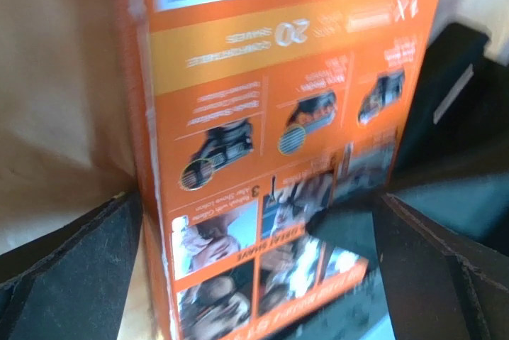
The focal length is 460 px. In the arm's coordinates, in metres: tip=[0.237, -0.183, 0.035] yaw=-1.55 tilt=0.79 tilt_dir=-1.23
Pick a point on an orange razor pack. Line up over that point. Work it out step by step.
Orange razor pack: pixel (278, 98)
Where the gripper would land: (257, 202)
Error right in the image ≈ 0.006 m
Error up in the image ≈ 0.039 m
Image right, in the arm's axes = (cos(yaw), sin(yaw)) = (cos(-1.55), sin(-1.55)) = (0.021, -1.000)
Image up, in the arm's axes = (-sin(yaw), cos(yaw)) = (1.000, 0.021)
Move = error right · image right + error up · image up = 0.006 · (0.021, -1.000) + 0.039 · (1.000, 0.021) = (0.039, -0.005) m
Target = tip + move = (0.237, -0.183) + (0.039, -0.005) = (0.276, -0.188) m
Length of the move = √(0.039² + (-0.005)²) = 0.039 m
Lined up already (within 0.02 m)? 0.039 ≥ 0.02, so no
